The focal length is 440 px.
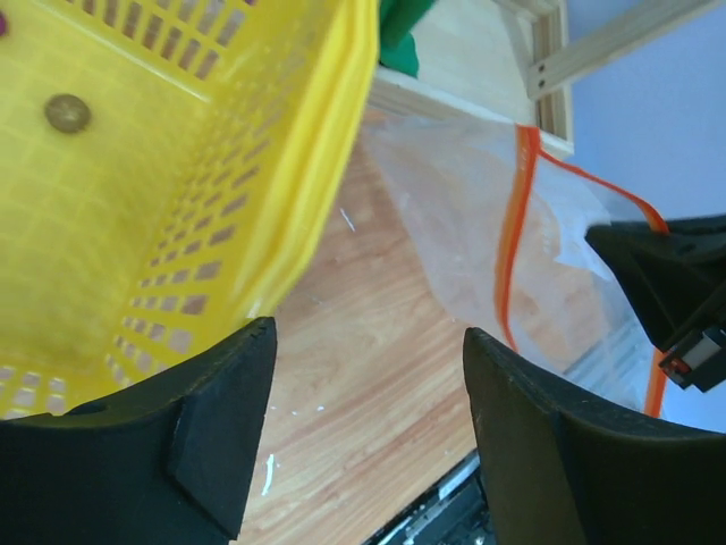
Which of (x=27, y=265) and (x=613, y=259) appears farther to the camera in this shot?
(x=27, y=265)

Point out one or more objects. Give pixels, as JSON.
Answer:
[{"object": "bag", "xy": [454, 216]}]

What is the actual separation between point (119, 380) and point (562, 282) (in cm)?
56.4

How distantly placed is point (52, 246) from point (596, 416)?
360 mm

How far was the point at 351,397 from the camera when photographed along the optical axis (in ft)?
1.42

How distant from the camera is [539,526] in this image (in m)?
0.08

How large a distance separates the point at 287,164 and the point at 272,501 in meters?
0.32

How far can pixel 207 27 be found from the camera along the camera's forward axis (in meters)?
0.35

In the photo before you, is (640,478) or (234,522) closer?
(640,478)

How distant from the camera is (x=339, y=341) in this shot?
43.4 centimetres

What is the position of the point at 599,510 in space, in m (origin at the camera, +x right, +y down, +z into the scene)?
(0.033, 0.033, 0.062)

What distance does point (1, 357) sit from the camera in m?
0.29

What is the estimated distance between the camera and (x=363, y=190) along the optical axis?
1.540 ft

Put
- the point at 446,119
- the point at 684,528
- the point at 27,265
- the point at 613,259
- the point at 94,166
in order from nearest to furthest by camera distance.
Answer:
the point at 684,528, the point at 613,259, the point at 27,265, the point at 94,166, the point at 446,119

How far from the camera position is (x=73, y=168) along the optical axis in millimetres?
326

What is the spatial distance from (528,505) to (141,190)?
0.36m

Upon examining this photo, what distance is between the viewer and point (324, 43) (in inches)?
7.35

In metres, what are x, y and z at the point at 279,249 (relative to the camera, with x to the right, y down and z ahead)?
(-0.032, -0.010, 0.159)
